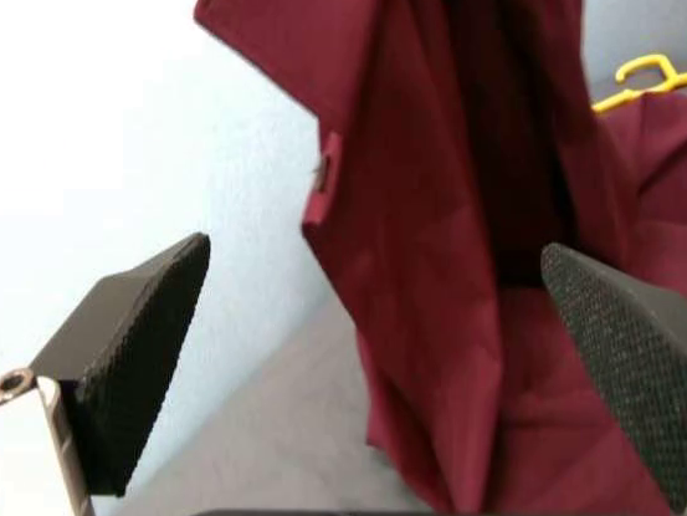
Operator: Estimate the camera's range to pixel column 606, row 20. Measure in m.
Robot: About 0.616 meters from the camera.
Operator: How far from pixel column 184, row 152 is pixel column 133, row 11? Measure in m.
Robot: That's roughly 0.164 meters.
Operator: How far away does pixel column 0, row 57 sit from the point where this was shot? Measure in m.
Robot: It's about 0.447 meters away.
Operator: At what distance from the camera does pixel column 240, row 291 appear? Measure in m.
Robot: Estimated at 0.549 meters.
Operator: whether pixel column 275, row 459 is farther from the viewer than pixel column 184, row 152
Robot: no
